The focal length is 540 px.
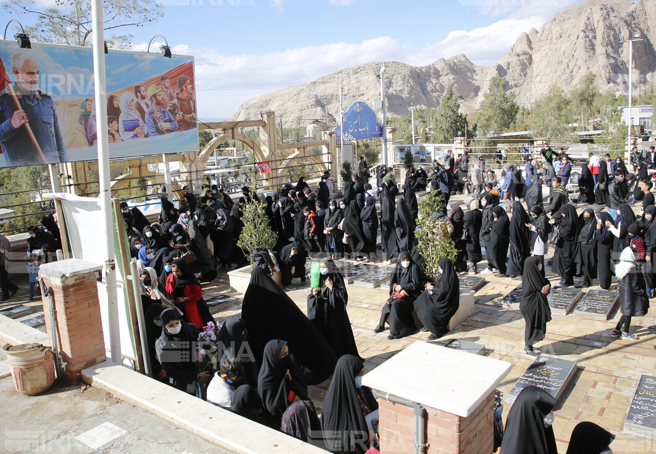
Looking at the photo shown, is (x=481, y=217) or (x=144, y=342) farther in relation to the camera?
(x=481, y=217)

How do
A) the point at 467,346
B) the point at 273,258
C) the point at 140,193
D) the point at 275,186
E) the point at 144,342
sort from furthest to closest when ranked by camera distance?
the point at 140,193
the point at 275,186
the point at 273,258
the point at 467,346
the point at 144,342

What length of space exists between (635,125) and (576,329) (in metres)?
29.7

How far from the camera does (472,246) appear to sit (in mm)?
9411

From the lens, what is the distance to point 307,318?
589cm

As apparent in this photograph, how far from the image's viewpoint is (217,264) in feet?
35.6

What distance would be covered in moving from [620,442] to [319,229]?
7327mm

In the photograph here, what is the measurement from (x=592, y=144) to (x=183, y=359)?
22712 millimetres

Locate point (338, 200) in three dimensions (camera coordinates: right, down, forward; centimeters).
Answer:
(22, -52, 1063)

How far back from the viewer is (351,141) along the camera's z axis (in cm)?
1975

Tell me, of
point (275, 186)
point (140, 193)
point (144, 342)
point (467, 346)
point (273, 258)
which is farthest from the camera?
point (140, 193)

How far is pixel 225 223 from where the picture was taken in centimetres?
1028

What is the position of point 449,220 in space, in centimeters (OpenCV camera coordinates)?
(212, -11, 930)

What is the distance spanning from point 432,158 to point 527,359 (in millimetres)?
22313

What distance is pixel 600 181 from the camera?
14.4 m

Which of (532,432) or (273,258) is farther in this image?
(273,258)

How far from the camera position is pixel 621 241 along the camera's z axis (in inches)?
300

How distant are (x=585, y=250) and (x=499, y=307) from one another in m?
1.67

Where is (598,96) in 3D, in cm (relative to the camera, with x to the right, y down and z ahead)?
(2791, -1349, 5435)

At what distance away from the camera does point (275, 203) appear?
11.6 m

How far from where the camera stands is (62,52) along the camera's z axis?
11.7 meters

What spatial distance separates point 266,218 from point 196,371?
4.29m

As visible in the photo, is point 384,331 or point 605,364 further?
point 384,331
